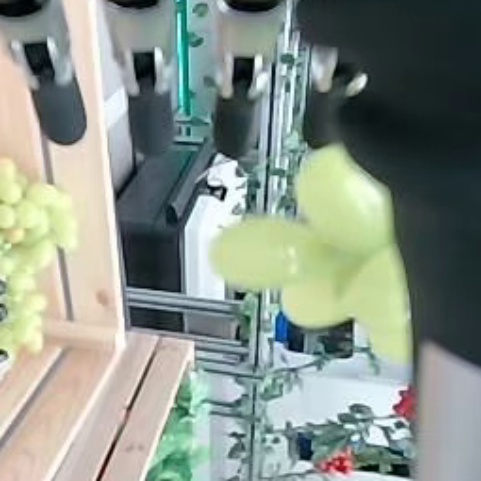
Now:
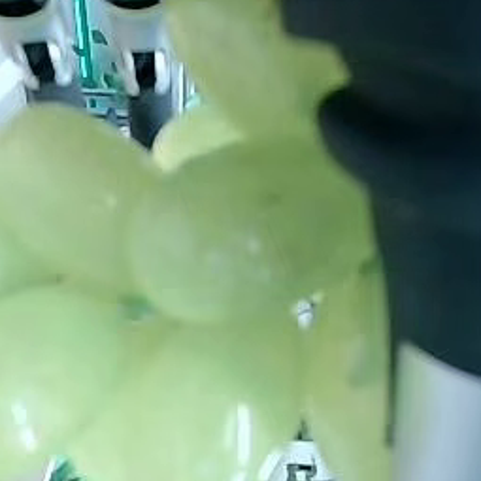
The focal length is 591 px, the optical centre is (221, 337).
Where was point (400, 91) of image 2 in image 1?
on the gripper
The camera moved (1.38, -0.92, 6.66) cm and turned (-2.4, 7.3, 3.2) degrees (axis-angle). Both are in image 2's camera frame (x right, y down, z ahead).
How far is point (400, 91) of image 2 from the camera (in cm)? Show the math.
In image 1: it moves with the camera, so can't triangulate
Estimated depth ≈ 5.6 cm
